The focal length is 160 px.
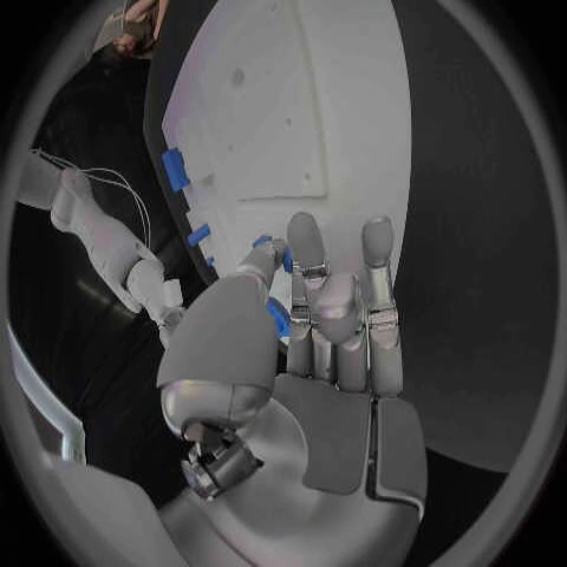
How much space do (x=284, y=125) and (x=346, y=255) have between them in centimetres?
8.6

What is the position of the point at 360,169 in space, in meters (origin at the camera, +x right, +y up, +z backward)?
(0.044, 0.053, -0.077)

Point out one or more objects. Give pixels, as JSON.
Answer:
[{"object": "peg", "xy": [287, 260]}]

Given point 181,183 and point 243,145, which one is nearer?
point 243,145

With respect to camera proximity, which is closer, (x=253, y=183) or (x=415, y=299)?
(x=415, y=299)

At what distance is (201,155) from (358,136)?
0.582ft

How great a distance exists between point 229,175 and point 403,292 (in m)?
0.180

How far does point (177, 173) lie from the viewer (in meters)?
0.204

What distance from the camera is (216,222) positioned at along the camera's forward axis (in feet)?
0.717

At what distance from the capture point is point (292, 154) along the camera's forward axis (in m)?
0.091

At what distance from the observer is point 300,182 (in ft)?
0.324

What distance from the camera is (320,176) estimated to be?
8.8 cm

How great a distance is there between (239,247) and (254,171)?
0.365ft

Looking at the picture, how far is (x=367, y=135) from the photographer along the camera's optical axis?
6.5 centimetres

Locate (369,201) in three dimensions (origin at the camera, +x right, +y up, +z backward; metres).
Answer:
(0.051, 0.040, -0.084)

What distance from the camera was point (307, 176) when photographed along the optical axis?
0.093 m

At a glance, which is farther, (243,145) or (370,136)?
(243,145)

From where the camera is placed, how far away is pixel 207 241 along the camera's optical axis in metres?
0.279
